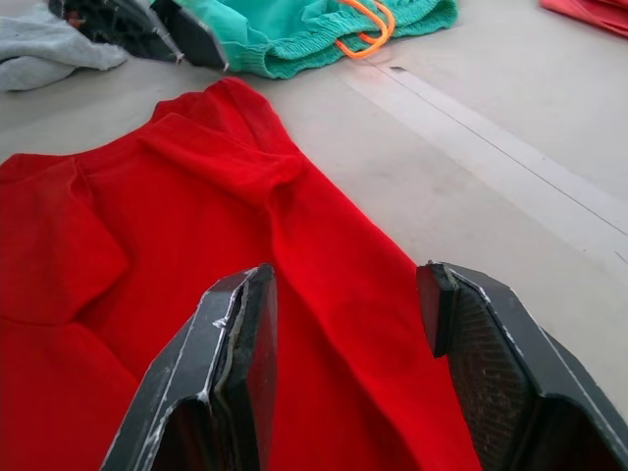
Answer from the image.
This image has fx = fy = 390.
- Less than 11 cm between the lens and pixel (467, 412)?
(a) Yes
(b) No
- (a)
